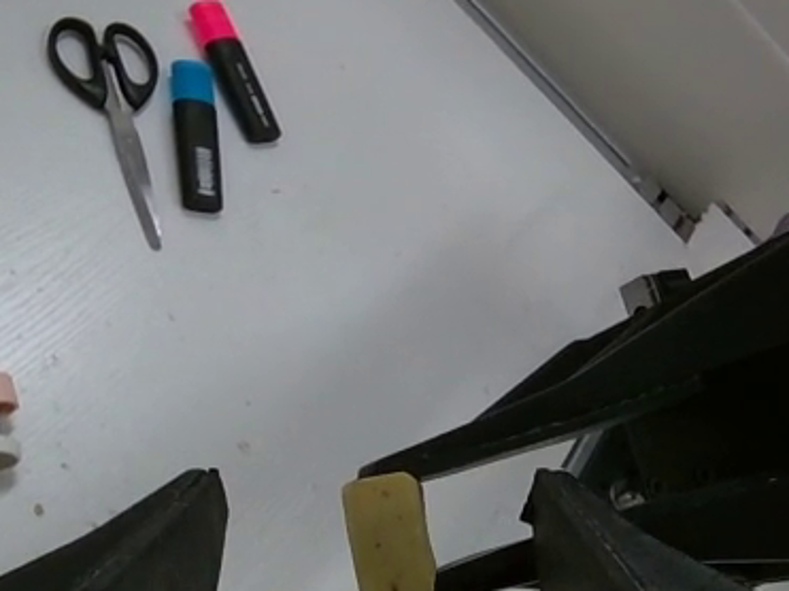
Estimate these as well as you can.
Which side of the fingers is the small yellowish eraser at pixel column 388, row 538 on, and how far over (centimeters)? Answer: right: 0.2 centimetres
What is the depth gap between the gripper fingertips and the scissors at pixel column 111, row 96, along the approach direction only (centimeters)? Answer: 36.5 centimetres
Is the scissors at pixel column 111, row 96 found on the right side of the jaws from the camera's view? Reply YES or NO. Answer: NO
